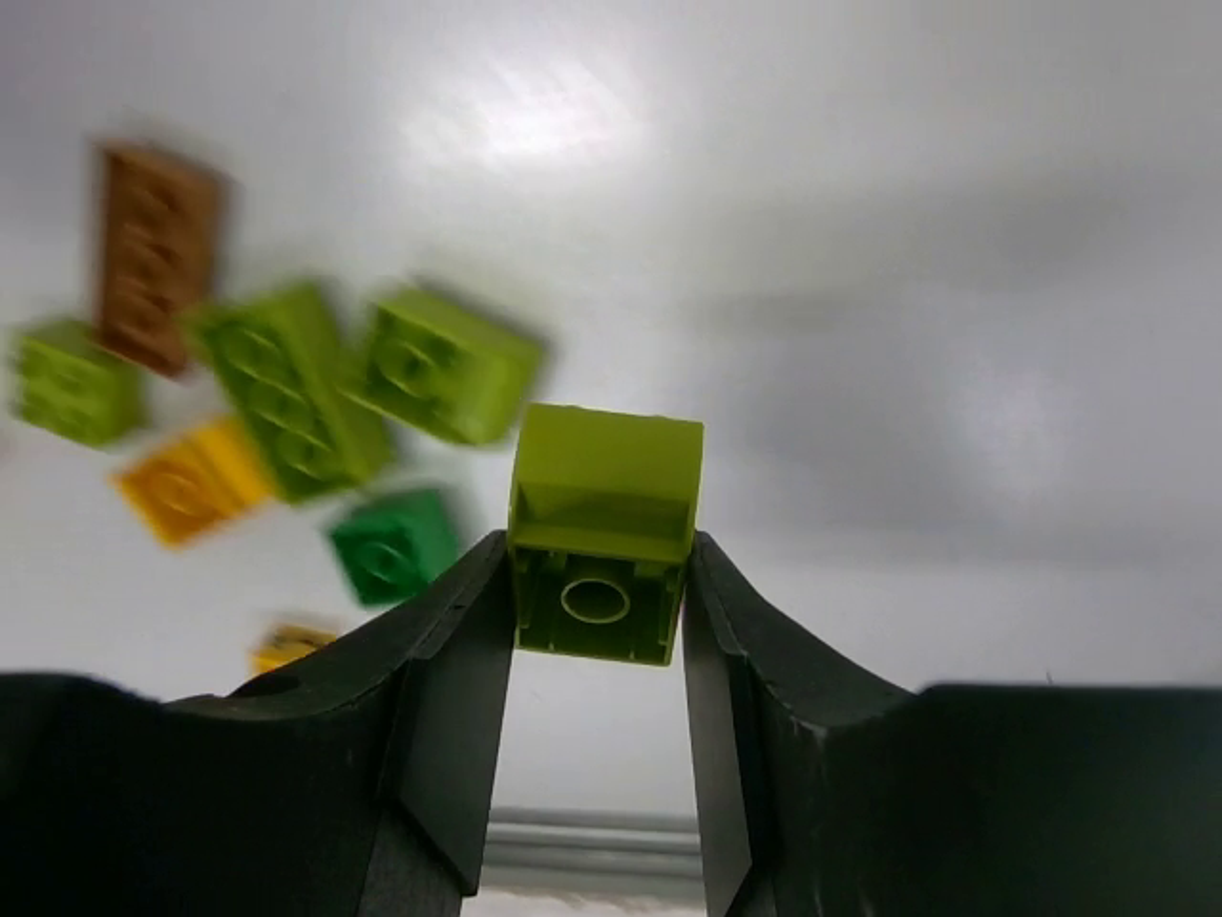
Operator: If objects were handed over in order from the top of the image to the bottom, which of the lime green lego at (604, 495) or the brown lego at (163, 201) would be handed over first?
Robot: the brown lego
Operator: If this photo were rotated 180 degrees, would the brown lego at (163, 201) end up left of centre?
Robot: no
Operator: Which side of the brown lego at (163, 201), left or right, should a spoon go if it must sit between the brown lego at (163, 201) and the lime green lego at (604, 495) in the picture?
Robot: right
